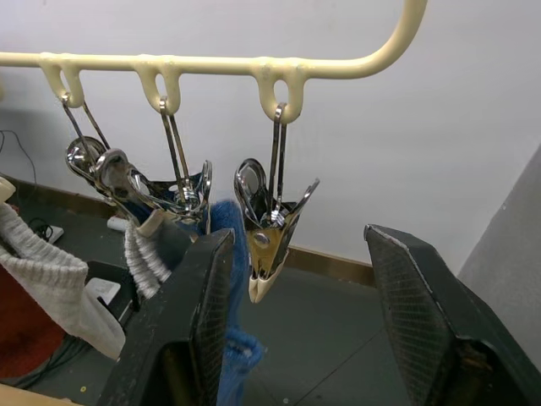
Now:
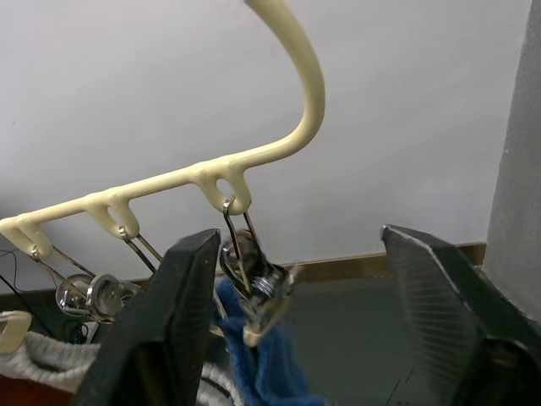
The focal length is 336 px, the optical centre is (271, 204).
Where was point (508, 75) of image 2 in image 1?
[535, 137]
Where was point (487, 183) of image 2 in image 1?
[474, 230]
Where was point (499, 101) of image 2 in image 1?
[516, 158]
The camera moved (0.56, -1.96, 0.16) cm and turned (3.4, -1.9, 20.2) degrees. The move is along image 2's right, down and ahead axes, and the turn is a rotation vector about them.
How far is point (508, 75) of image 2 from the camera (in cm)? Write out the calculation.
Match in image 1: (535, 137)
Lens distortion: small
Corrected for the turn = (535, 137) rotated by (-3.4, 1.9, -20.2) degrees = (512, 67)
Disparity in y = 67 - 75 = -8 px, too small to triangulate
Depth by eye: about 71.5 cm
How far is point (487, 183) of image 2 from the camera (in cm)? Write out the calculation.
Match in image 1: (474, 230)
Lens distortion: small
Corrected for the turn = (474, 230) rotated by (-3.4, 1.9, -20.2) degrees = (489, 175)
Disparity in y = 175 - 183 = -8 px, too small to triangulate
Depth by eye: about 86.4 cm
